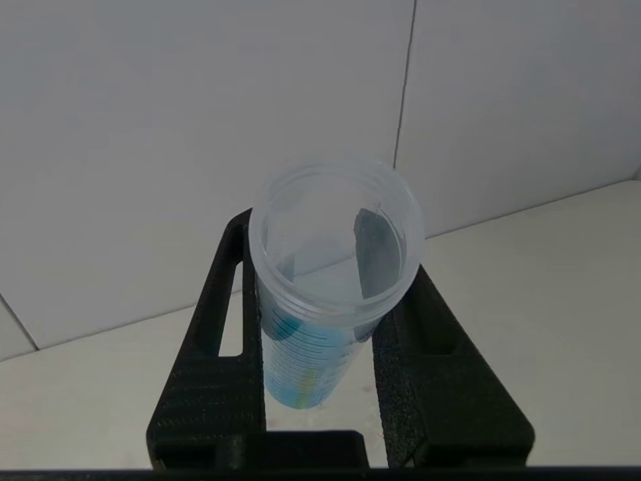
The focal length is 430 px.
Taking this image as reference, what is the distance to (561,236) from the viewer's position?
0.567 meters

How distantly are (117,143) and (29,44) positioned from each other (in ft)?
0.287

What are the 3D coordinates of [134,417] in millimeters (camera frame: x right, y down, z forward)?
(-168, 161, 374)

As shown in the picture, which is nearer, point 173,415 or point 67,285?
point 173,415

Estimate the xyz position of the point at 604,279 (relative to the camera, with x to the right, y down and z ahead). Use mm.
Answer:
(314, 43, 512)

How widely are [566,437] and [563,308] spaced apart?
0.147 m

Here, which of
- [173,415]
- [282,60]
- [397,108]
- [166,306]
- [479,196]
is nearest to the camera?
[173,415]

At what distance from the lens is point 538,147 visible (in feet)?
1.732

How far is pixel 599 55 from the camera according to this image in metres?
0.473

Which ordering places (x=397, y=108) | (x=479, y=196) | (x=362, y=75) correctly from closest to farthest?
(x=362, y=75), (x=397, y=108), (x=479, y=196)

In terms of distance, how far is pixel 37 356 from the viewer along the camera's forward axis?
1.362ft

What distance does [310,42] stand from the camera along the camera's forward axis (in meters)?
0.339

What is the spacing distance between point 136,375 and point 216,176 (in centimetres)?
21.0

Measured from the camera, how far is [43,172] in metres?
0.313

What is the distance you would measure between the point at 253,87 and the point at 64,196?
0.178m

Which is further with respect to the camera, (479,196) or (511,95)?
(479,196)

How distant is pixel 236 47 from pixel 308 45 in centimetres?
5.9

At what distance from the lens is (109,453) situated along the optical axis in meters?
0.349

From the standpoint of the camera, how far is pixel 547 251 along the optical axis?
1.789 feet

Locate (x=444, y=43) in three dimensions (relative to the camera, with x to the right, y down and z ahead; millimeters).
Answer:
(108, -174, 389)

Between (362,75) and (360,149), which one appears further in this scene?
(360,149)

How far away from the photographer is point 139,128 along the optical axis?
32.3cm

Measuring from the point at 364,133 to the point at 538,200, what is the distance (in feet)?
1.003
